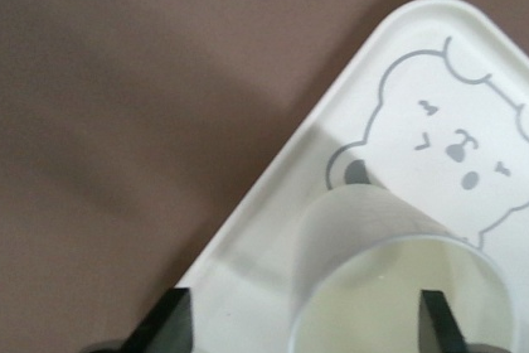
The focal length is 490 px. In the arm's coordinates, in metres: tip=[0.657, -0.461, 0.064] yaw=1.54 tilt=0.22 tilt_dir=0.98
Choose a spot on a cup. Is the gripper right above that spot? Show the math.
Cup: pixel (360, 305)
Where the gripper would land: (304, 325)
Gap right in the image: about 0.030 m
Gap up in the image: about -0.022 m (measured parallel to the ground, though from here the point appears above the landing spot)
Image right, in the arm's axes = (cos(yaw), sin(yaw)) = (cos(1.54), sin(1.54)) = (0.031, 1.000)
Image up, in the arm's axes = (-sin(yaw), cos(yaw)) = (-1.000, 0.031)
Move = gap right * image right + gap up * image up = 0.030 * (0.031, 1.000) + (-0.022) * (-1.000, 0.031) = (0.023, 0.029) m
New position = tip + move = (0.657, -0.461) + (0.023, 0.029) = (0.680, -0.432) m
Length of the move = sqrt(0.023^2 + 0.029^2) = 0.037 m
Lined up (within 0.02 m)? 0.037 >= 0.02, so no
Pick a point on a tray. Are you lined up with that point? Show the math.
Tray: pixel (441, 116)
Where the gripper would land: (304, 325)
Gap right in the image: about 0.072 m
Gap up in the image: about 0.058 m
Image right, in the arm's axes = (cos(yaw), sin(yaw)) = (cos(1.54), sin(1.54)) = (0.031, 1.000)
Image up, in the arm's axes = (-sin(yaw), cos(yaw)) = (-1.000, 0.031)
Move = gap right * image right + gap up * image up = 0.072 * (0.031, 1.000) + 0.058 * (-1.000, 0.031) = (-0.056, 0.074) m
New position = tip + move = (0.657, -0.461) + (-0.056, 0.074) = (0.601, -0.387) m
Length of the move = sqrt((-0.056)^2 + 0.074^2) = 0.093 m
Lined up (within 0.02 m)? 0.093 >= 0.02, so no
